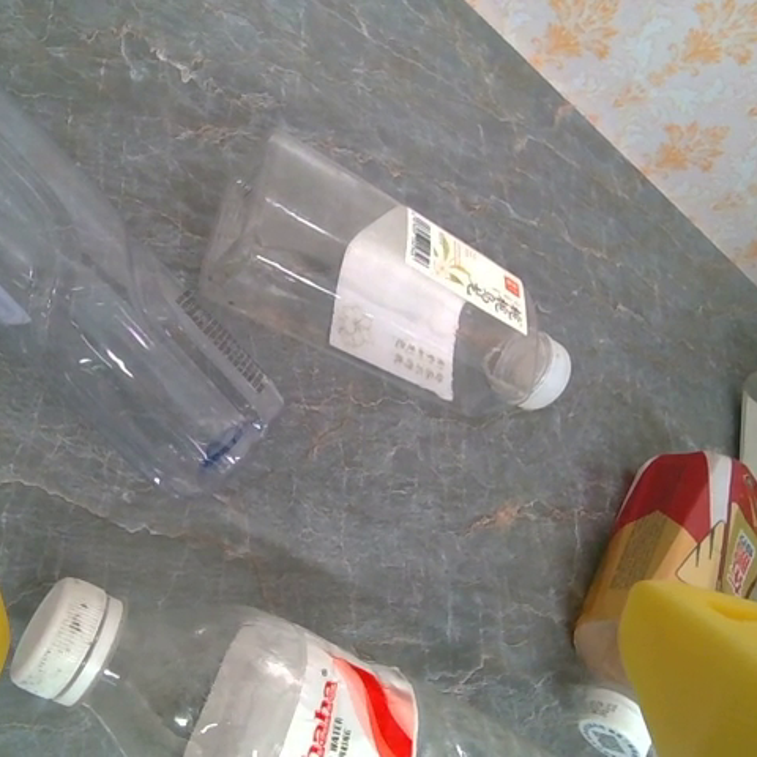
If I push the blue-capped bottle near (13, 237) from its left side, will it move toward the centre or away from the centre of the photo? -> Toward the centre
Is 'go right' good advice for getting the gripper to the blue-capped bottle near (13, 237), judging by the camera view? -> No
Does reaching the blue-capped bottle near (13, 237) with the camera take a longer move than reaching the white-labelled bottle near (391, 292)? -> No
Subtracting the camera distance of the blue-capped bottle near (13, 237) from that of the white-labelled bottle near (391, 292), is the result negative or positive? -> Positive
